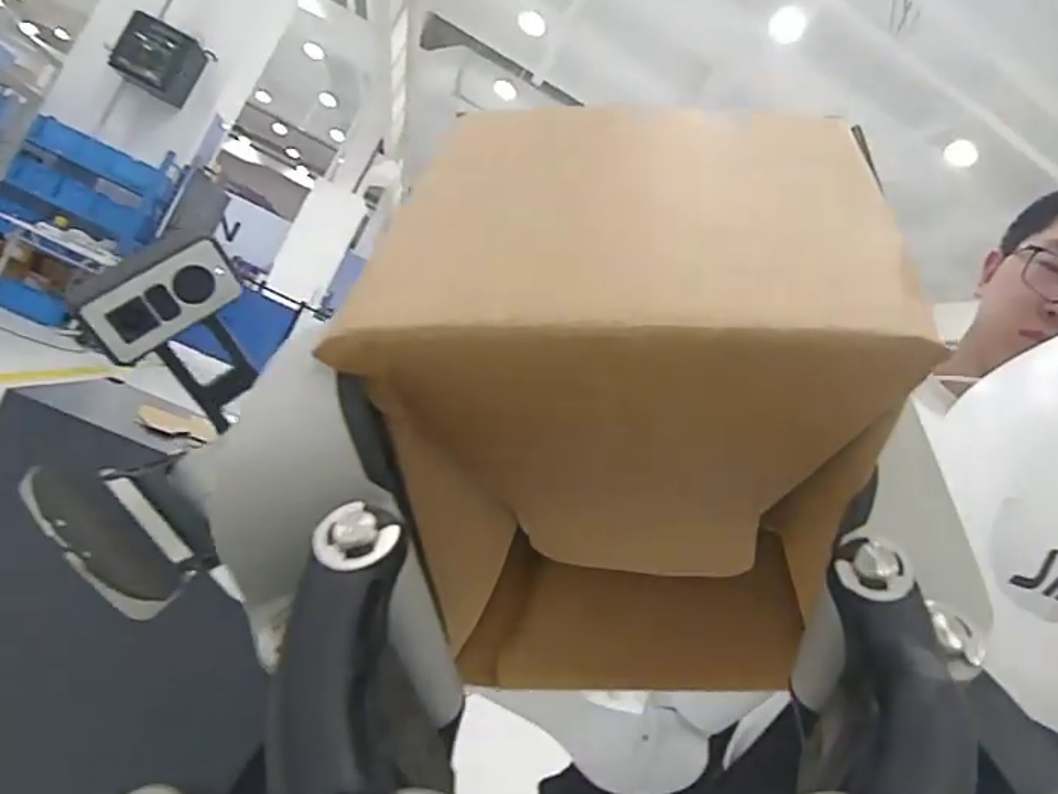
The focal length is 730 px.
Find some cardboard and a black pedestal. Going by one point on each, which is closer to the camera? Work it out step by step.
Cardboard: pixel (636, 344), depth: about 9.2 cm
Black pedestal: pixel (22, 701), depth: about 92.5 cm
Compare the depths: 9.2 < 92.5
Closer to the camera: cardboard
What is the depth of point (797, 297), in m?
0.093
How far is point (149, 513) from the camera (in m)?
0.253
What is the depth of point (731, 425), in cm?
10.4
